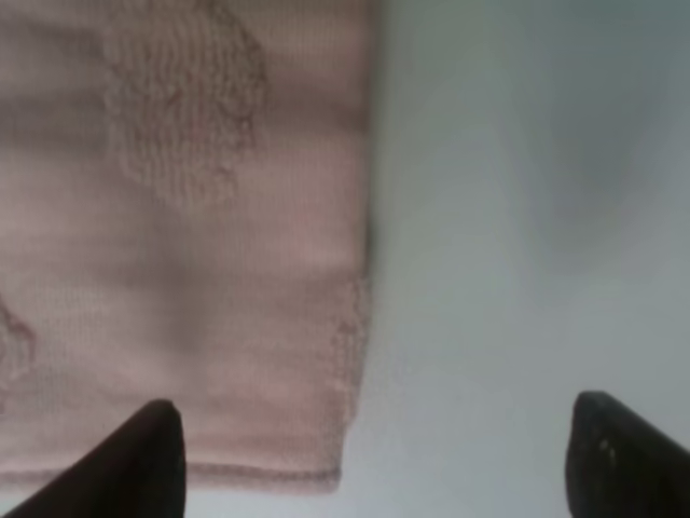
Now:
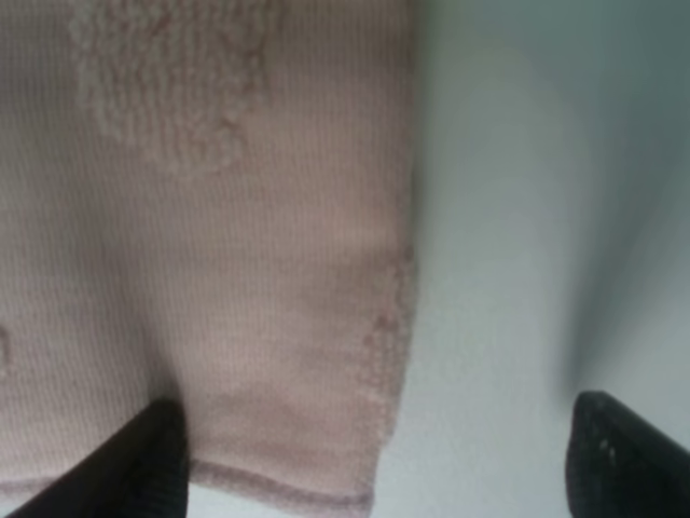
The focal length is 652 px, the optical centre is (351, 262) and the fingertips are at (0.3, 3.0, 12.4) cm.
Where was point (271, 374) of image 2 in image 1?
[251, 376]
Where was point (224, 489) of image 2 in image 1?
[213, 482]
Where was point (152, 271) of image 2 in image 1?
[157, 286]
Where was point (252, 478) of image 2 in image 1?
[239, 469]
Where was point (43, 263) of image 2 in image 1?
[69, 277]
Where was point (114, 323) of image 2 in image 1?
[123, 329]
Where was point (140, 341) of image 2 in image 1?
[143, 347]
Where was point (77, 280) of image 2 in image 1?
[95, 291]
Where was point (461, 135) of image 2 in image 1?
[406, 181]
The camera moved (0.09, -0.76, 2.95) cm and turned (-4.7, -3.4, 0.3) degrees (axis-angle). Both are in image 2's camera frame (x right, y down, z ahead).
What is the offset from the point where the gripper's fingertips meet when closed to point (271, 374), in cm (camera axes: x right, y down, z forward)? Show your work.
Same point in image 1: (251, 376)
Lens distortion: small
Without the rotation = (251, 376) rotated by (4.7, 3.4, -0.3) degrees = (292, 321)
Disparity in y = 321 − 374 = -53 px
Pixels from centre = 321 − 262 = 59 px
Depth = (focal length × move down − pixels from centre × move ahead) ÷ disparity = (652 × (-0.76) − 59 × 2.95) ÷ (-53) = (-495.52 − 174.05) ÷ (-53) = -669.57 ÷ (-53) = 12.6 cm
Right of the camera = (x − centre x) × depth ÷ focal length = (271 − 351) × 12.6 ÷ 652 = -1.5 cm
Down from the camera = (y − centre y) × depth ÷ focal length = (374 − 262) × 12.6 ÷ 652 = 2.2 cm
Offset = (right, down, depth) − fingertips = (-1.5, 2.2, 12.6) − (0.3, 3.0, 12.4) = (-1.8, -0.8, 0.2) cm
Between the fingers? maybe
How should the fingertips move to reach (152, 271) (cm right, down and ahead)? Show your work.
Same point in image 1: (157, 286)
Lens distortion: small
Without the rotation = (157, 286) rotated by (4.7, 3.4, -0.3) degrees = (198, 233)
Disparity in x = 198 − 152 = 46 px
Pixels from centre = 198 − 351 = -153 px
Depth = (focal length × move right − pixels from centre × move ahead) ÷ disparity = (652 × 0.09 − (-153) × 2.95) ÷ 46 = (58.68 − (-451.35)) ÷ 46 = 510.03 ÷ 46 = 11.1 cm
Right of the camera = (x − centre x) × depth ÷ focal length = (152 − 351) × 11.1 ÷ 652 = -3.4 cm
Down from the camera = (y − centre y) × depth ÷ focal length = (271 − 262) × 11.1 ÷ 652 = 0.2 cm
Offset = (right, down, depth) − fingertips = (-3.4, 0.2, 11.1) − (0.3, 3.0, 12.4) = (-3.7, -2.8, -1.3) cm
Between the fingers? no
